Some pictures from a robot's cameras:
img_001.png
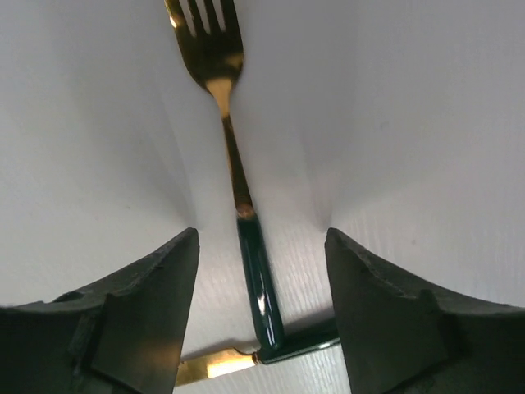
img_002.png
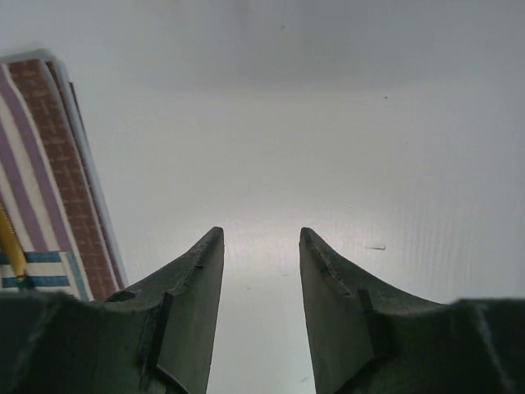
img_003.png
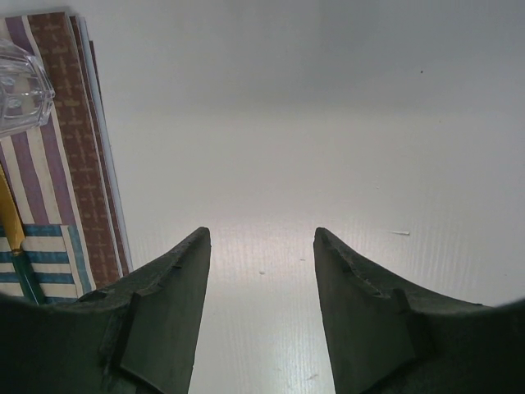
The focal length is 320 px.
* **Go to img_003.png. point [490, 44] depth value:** 19.9cm
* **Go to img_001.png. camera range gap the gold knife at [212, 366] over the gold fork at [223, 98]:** 6.4cm
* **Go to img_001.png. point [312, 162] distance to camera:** 14.1cm
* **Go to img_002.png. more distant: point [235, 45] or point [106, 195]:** point [106, 195]
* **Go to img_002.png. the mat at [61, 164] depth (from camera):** 25.9cm
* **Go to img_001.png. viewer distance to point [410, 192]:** 14.8cm
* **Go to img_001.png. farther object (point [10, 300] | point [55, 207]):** point [10, 300]
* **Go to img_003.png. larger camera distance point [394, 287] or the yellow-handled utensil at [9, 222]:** the yellow-handled utensil at [9, 222]
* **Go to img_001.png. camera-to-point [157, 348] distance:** 9.1cm
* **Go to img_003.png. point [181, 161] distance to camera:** 24.5cm
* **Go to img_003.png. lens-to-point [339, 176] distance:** 23.4cm
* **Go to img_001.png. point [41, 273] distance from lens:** 16.6cm
